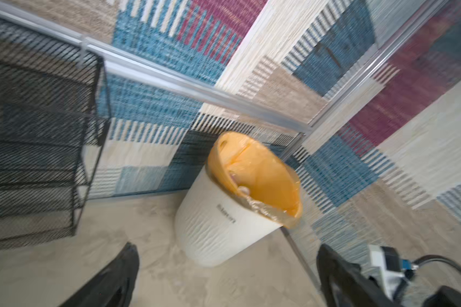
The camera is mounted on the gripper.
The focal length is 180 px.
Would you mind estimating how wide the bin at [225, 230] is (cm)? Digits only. 21.9
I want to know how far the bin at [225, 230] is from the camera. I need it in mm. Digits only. 416
